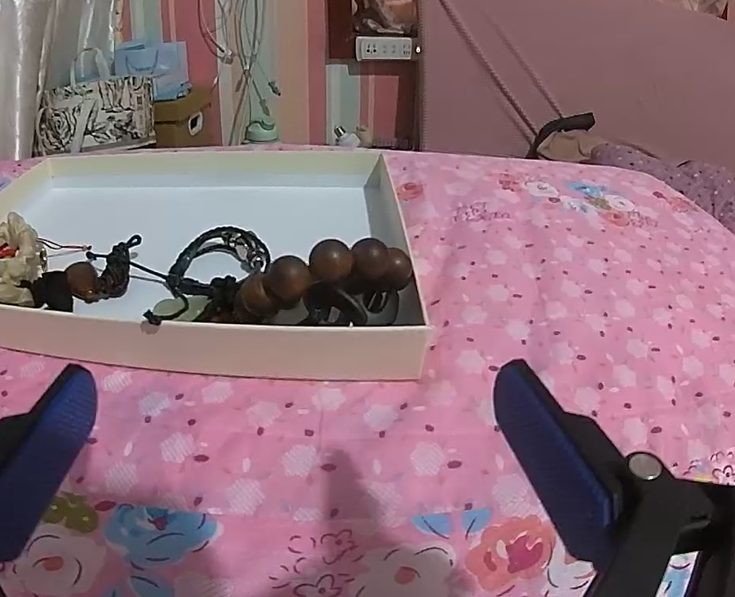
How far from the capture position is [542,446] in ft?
0.305

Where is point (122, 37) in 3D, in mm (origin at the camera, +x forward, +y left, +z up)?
(1056, 657, 702)

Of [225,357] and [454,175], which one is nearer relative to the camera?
[225,357]

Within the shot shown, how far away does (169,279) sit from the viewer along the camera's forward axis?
0.932ft

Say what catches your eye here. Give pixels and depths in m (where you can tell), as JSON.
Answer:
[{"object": "brown wooden bead bracelet", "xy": [331, 269]}, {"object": "pink floral bedspread", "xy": [567, 304], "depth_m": 0.285}, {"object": "shallow white cardboard tray", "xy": [166, 336], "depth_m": 0.213}, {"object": "black braided cord bracelet", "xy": [213, 257]}]

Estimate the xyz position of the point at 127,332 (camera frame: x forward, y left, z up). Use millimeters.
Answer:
(212, 113, -19)

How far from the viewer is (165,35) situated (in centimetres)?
107.1

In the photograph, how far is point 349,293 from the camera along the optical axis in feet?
0.738

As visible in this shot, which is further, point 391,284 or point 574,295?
point 574,295

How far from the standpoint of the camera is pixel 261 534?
163mm

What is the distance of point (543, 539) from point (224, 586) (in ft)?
0.381

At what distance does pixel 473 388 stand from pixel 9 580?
0.218m

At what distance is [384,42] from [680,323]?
3.523 ft

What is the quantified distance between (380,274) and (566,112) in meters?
1.142

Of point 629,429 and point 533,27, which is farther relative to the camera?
point 533,27

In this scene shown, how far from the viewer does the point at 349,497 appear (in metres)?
0.181

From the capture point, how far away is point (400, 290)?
258mm

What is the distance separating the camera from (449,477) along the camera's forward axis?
19.0 cm
